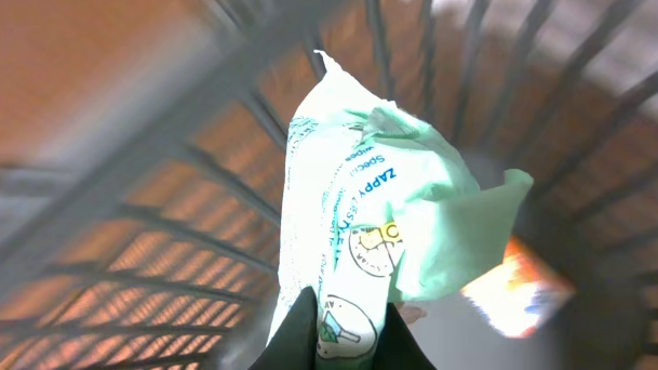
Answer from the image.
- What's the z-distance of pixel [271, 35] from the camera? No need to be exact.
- about 15 centimeters
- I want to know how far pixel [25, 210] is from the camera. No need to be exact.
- about 13 centimeters
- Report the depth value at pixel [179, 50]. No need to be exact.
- about 13 centimeters
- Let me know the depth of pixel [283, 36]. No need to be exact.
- about 15 centimeters
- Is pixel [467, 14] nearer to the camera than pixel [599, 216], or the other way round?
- pixel [467, 14]
